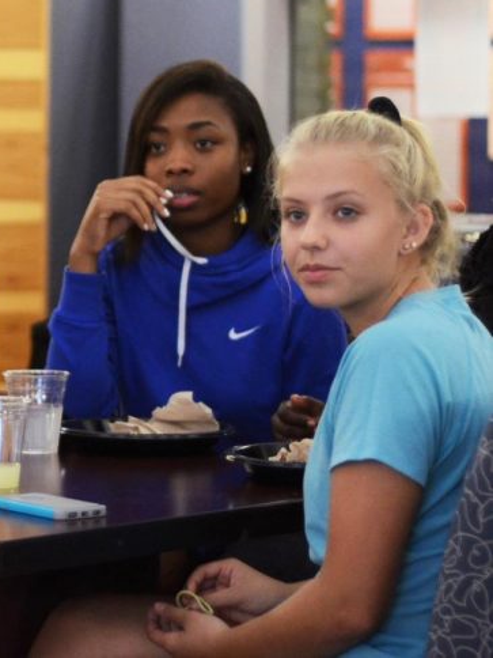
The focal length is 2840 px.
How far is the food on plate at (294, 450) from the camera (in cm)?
359.4
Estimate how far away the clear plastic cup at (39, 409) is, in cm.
388.9
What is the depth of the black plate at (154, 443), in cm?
388.2
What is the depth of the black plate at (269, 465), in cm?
349.3
